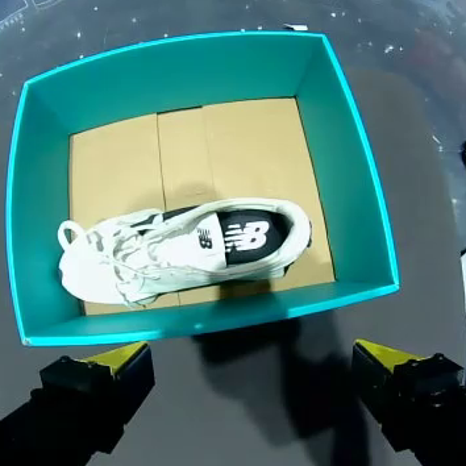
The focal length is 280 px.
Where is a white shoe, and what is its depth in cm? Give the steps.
Location: (179, 248)
Opposite edges: (179, 210), (190, 288)
Size in the image = sqrt((190 - 179)^2 + (288 - 210)^2) = 79 px
Real size: about 7.6 cm
Depth = focal length * real size / size in the image = 280 * 7.6 / 79 = 26.9 cm
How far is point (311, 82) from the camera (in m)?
0.321
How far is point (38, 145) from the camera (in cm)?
25.2
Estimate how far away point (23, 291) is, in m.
0.202
